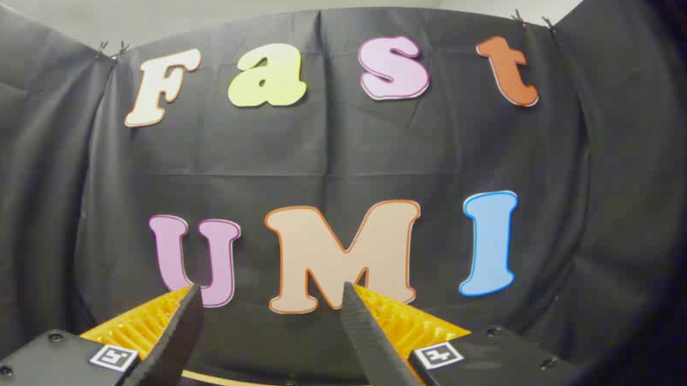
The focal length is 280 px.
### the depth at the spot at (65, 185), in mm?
Its depth is about 566 millimetres.

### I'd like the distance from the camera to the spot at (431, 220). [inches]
The depth is 25.7 inches.

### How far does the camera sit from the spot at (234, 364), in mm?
The camera is 630 millimetres from the spot at (234, 364).

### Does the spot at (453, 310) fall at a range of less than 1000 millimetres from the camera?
yes

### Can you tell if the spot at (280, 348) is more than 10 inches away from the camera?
yes

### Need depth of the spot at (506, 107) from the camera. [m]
Depth: 0.674 metres.

